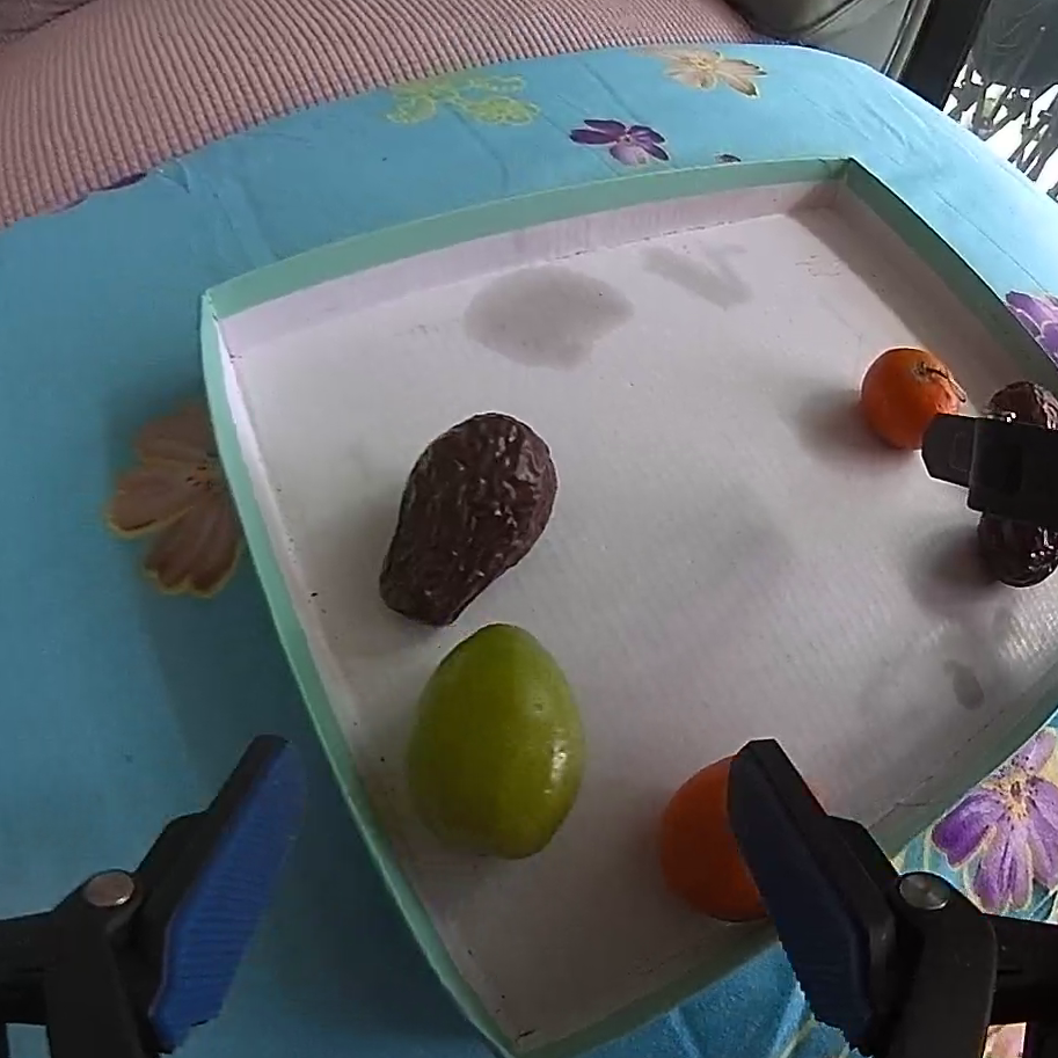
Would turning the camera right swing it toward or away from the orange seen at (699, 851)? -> Toward
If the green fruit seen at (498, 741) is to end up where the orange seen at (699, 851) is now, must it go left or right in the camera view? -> Right
